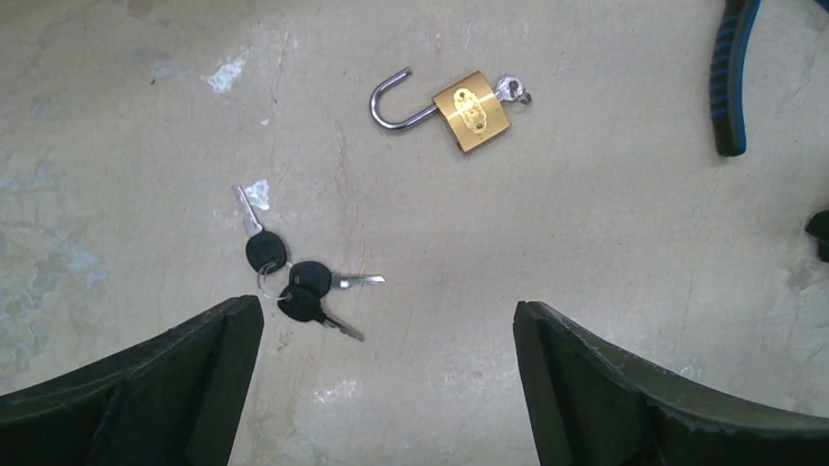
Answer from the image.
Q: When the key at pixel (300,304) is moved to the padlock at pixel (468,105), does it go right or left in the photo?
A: Right.
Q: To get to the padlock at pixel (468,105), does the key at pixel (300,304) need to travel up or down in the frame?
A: Up.
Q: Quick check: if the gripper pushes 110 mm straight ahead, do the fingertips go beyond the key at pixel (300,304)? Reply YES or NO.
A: YES.
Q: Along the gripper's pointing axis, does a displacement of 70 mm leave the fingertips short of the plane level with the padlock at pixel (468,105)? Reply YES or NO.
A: YES.
